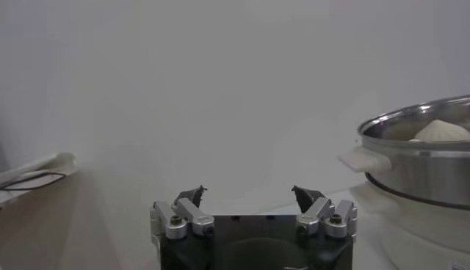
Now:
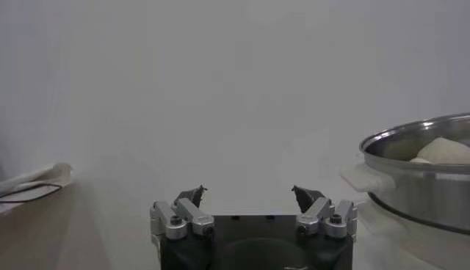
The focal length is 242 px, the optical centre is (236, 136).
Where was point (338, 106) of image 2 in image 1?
[337, 92]
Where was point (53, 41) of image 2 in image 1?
[51, 30]
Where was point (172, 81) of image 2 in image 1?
[171, 68]
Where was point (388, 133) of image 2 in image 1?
[386, 117]
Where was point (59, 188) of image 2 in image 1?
[63, 176]
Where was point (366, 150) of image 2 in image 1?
[363, 132]
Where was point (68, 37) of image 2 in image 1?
[66, 25]
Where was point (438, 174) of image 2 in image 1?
[432, 152]
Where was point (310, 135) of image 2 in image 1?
[309, 121]
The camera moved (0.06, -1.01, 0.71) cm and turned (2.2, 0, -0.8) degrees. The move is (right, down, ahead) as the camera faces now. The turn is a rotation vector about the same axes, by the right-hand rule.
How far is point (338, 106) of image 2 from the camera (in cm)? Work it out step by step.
Same point in image 1: (337, 92)
Lens distortion: small
Corrected for the turn = (337, 92) rotated by (-2.2, 0, 0.8) degrees = (337, 103)
Shift in y = 103 - 106 = -3 px, too small to triangulate
Depth ~ 63.5 cm
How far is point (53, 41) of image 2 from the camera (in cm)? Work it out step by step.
Same point in image 1: (51, 30)
Lens distortion: small
Corrected for the turn = (51, 30) rotated by (-2.2, 0, 0.8) degrees = (55, 38)
Shift in y = 38 - 41 = -3 px, too small to triangulate
Depth ~ 58.5 cm
